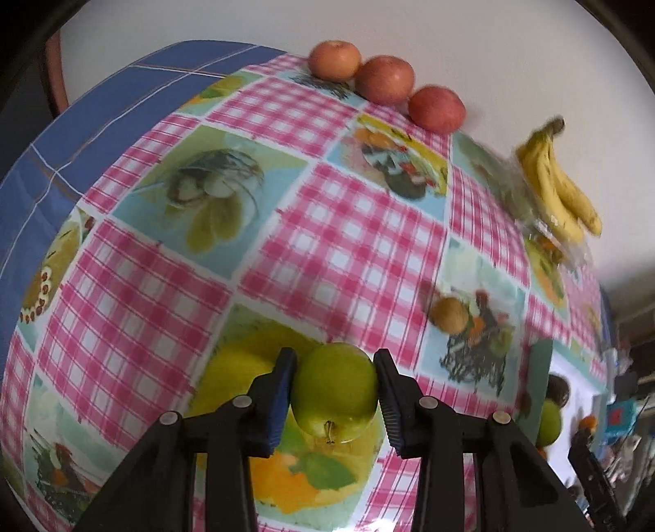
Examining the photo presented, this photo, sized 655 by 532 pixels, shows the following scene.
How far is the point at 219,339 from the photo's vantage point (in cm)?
12.0

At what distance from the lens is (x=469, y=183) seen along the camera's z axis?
0.23m

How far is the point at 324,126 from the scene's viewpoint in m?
0.19

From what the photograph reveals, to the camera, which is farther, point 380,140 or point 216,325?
point 380,140

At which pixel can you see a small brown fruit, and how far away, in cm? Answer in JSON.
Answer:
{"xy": [449, 314], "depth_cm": 14.3}

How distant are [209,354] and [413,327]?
4.81 inches

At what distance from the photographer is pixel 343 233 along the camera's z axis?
0.532 feet

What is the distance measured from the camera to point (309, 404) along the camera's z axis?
8.9cm

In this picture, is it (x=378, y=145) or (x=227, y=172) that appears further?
(x=378, y=145)

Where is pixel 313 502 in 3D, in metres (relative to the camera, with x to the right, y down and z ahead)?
(-0.010, 0.119, 0.101)

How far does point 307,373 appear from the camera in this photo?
9.4 cm

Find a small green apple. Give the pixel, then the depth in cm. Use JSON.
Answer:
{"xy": [335, 389], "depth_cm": 8.7}

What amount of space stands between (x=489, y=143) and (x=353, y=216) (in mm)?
323

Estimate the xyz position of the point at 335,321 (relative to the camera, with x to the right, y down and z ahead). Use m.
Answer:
(0.002, 0.019, 0.141)

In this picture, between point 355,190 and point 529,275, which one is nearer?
point 355,190

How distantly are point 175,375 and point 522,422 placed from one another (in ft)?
0.84

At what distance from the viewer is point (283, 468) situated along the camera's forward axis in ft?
0.35

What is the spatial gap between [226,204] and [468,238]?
19.4cm

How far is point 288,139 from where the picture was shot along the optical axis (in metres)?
0.18
